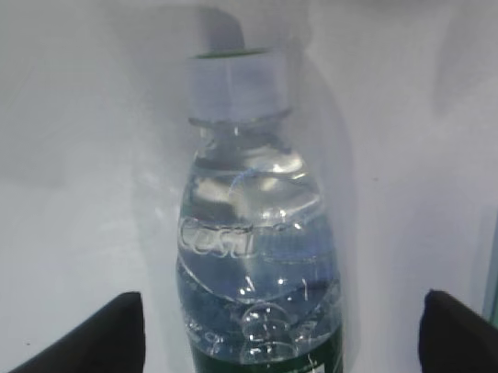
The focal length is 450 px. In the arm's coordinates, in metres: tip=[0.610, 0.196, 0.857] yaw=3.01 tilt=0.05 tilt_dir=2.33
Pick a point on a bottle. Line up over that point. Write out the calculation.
Bottle: pixel (259, 282)
Going straight down, the gripper lands at: (278, 276)
Gap right in the picture ≈ -0.006 m
Gap up in the picture ≈ -0.002 m
Picture right, in the arm's axes = (cos(yaw), sin(yaw)) = (cos(3.01), sin(3.01)) = (-0.991, 0.131)
Picture up, in the arm's axes = (-sin(yaw), cos(yaw)) = (-0.131, -0.991)
Move = gap right × picture right + gap up × picture up = -0.006 × (-0.991, 0.131) + (-0.002) × (-0.131, -0.991) = (0.006, 0.001) m
Target = tip + move = (0.610, 0.196) + (0.006, 0.001) = (0.616, 0.197) m
Distance to move = √(0.006² + 0.001²) = 0.006 m
Lined up before moving (within 0.02 m)? 0.006 < 0.02, so yes
